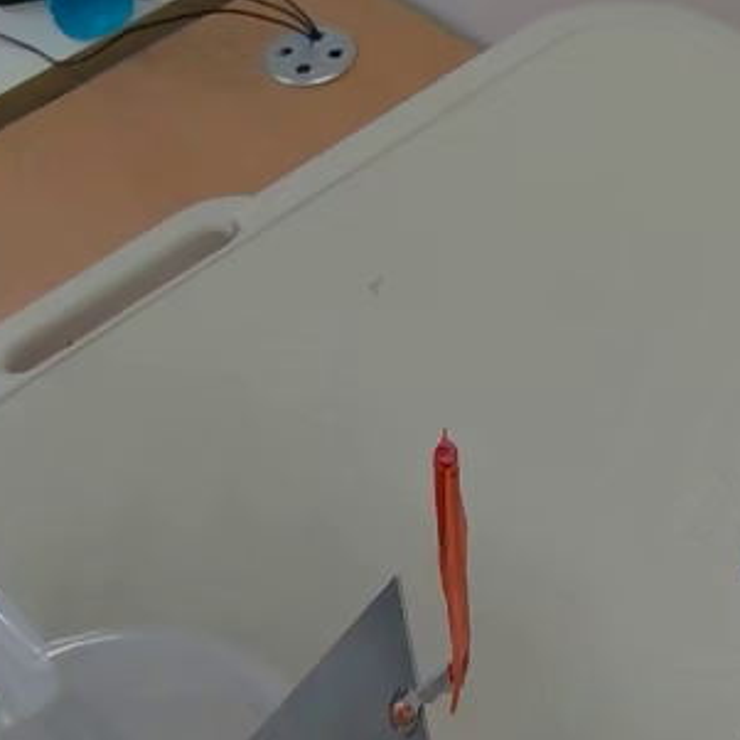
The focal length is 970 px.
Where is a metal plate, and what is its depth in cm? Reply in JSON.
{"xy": [298, 62], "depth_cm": 78.1}
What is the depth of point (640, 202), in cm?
36.3
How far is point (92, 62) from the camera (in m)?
0.797
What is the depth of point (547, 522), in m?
0.298
